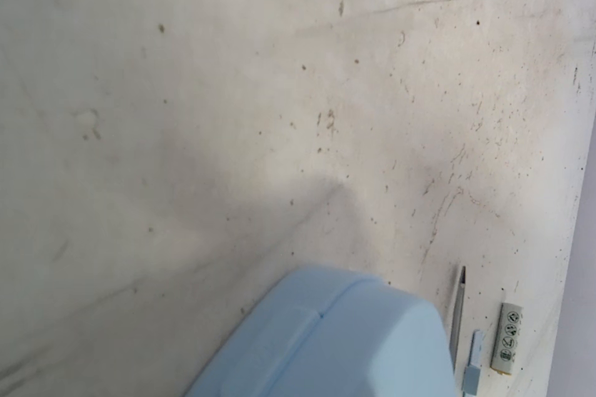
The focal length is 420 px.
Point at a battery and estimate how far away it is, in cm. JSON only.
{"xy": [507, 339], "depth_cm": 31.6}
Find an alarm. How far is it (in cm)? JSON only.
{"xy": [291, 391], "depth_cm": 9.4}
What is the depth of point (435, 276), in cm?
21.8
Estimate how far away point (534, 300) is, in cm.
41.1
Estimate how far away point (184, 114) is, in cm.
9.5
